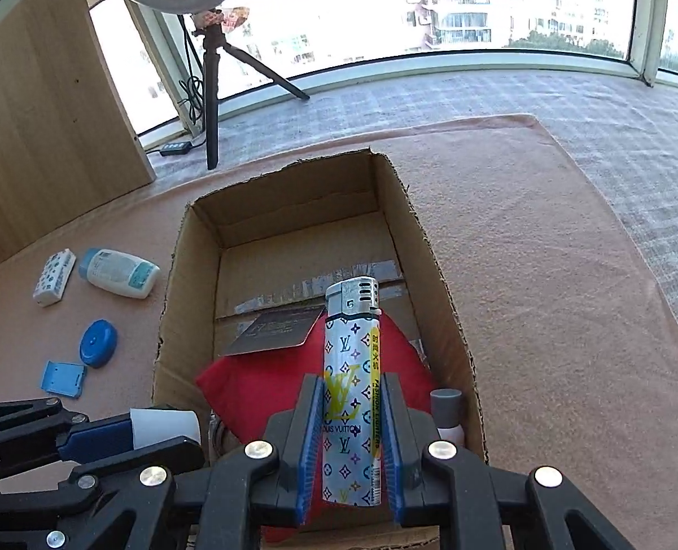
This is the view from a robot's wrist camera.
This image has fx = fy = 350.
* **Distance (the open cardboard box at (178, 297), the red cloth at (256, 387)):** 4.1 inches
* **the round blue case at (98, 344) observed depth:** 10.9 inches
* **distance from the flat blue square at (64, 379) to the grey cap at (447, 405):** 14.6 inches
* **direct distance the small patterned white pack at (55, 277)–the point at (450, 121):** 21.6 inches
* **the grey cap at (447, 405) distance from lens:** 6.1 inches
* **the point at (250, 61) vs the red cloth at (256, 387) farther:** the point at (250, 61)
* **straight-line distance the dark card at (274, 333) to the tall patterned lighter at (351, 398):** 3.9 inches
